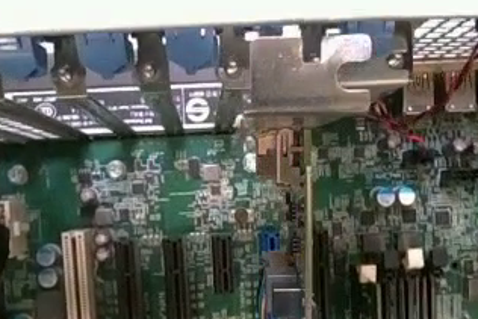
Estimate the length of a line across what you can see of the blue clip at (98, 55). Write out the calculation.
Real span ≈ 1.1 cm
Edge pixels: (80, 55), (132, 55)
Span in pixels = 132 - 80 = 52 px
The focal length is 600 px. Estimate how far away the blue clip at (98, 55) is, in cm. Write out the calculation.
Distance = focal length · real span / span in pixels = 600 · 1.1 / 52 = 12.7 cm
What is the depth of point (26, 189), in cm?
25.4
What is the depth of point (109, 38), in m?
0.131
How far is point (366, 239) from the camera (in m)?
0.258
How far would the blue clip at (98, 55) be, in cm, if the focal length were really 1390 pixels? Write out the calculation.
Distance = focal length · real span / span in pixels = 1390 · 1.1 / 52 = 29.4 cm
